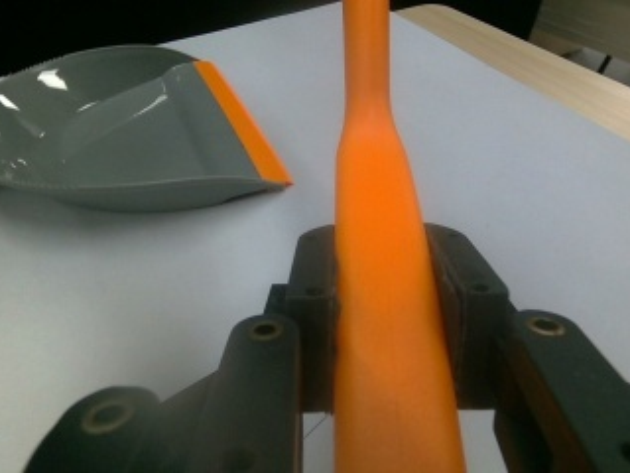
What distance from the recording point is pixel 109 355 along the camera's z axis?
17.1 centimetres

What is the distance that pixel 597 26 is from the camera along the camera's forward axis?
1209 millimetres

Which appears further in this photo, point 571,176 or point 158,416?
point 571,176

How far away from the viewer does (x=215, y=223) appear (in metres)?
0.22

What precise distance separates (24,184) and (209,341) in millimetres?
116

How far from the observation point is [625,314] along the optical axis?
0.16 metres

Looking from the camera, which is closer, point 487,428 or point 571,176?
point 487,428

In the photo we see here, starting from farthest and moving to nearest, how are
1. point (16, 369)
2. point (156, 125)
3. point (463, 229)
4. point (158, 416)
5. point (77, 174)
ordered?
point (156, 125) → point (77, 174) → point (463, 229) → point (16, 369) → point (158, 416)

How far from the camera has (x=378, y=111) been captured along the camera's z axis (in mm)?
100

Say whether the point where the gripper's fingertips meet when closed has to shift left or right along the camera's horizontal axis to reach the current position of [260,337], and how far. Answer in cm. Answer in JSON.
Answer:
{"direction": "left", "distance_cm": 2.4}

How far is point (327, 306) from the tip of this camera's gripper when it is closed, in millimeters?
42

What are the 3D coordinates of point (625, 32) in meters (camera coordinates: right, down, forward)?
(0.876, -0.576, 1.147)

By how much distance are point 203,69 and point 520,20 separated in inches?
40.53

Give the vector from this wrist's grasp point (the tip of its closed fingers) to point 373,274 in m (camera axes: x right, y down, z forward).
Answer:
(-0.005, 0.001, -0.034)

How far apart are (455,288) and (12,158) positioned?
265 millimetres

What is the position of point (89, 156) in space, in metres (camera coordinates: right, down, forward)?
(-0.137, -0.049, 0.268)

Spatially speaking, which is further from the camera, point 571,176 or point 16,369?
point 571,176

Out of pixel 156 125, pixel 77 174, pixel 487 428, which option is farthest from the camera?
pixel 156 125

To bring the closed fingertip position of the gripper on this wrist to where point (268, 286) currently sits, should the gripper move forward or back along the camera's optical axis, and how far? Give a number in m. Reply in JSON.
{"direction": "forward", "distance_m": 0.077}

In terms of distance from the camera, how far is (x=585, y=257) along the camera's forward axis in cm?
18.4

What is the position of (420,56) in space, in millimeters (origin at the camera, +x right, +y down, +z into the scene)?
(85, -145, 339)

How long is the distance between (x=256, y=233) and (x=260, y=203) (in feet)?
0.07

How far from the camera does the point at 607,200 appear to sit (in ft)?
0.68

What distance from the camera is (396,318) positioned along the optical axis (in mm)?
74

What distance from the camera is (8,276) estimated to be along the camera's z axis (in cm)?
20.6

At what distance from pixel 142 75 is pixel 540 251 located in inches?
11.70

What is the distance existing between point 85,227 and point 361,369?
202 mm
